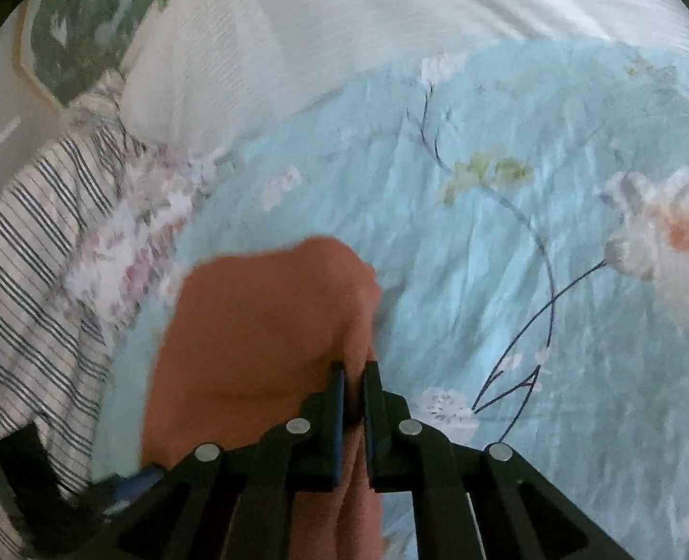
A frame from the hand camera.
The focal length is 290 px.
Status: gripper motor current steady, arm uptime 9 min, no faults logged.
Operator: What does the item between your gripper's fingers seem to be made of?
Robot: It seems to be made of soft fabric.
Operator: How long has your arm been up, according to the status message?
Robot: 9 minutes
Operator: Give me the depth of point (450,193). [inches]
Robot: Roughly 7.4 in
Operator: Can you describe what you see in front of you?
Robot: My black gripper is holding a piece of orange-brown cloth over a light blue floral sheet, with striped fabric on the left and white fabric at the top.
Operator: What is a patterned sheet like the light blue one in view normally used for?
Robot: Covering a bed
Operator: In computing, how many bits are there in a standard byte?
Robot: Eight bits
